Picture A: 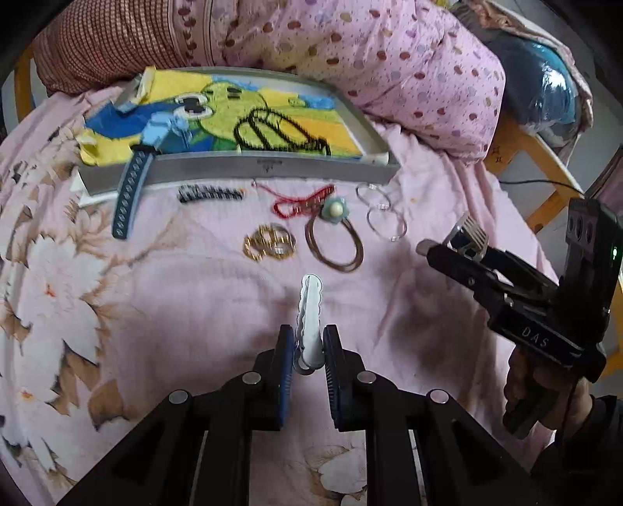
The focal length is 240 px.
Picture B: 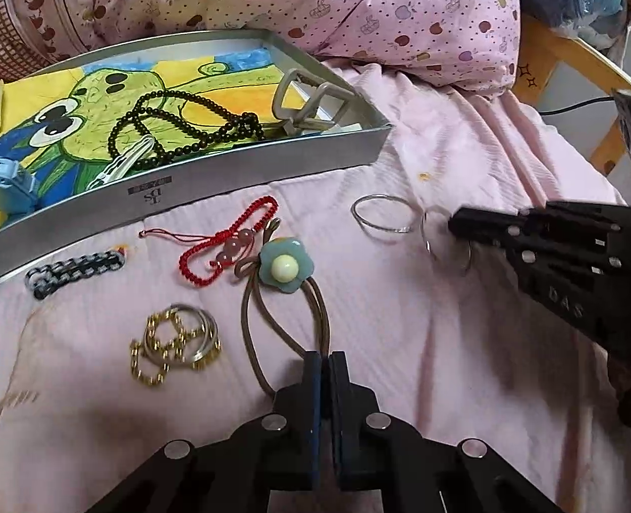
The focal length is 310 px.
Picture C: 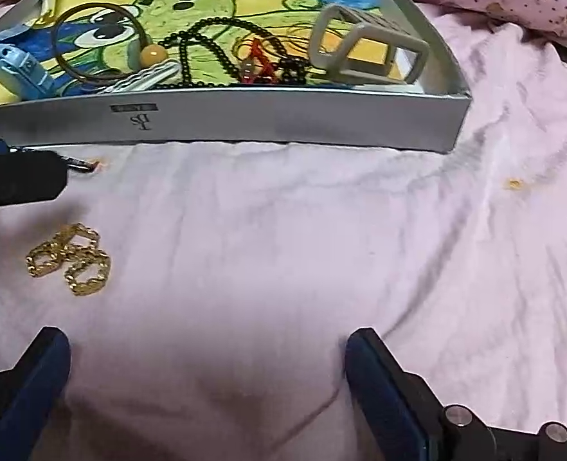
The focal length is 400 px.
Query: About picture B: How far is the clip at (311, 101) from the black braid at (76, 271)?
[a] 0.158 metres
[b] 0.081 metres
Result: a
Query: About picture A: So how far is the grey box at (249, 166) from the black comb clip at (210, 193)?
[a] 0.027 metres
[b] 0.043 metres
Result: b
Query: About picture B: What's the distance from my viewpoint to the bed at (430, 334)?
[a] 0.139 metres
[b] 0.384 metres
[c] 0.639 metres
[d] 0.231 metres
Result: a
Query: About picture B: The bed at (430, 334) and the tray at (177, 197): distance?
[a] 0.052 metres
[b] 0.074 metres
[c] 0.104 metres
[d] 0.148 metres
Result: d
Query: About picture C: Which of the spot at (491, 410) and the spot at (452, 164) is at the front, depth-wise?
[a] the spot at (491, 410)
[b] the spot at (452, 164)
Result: a
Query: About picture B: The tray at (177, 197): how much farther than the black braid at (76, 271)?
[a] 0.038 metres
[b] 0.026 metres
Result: a
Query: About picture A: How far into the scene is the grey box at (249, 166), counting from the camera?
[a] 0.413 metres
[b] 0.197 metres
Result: b
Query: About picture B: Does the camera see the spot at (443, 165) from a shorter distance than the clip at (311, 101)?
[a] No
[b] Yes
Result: a
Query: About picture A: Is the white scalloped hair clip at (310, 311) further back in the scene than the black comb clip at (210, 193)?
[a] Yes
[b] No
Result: b
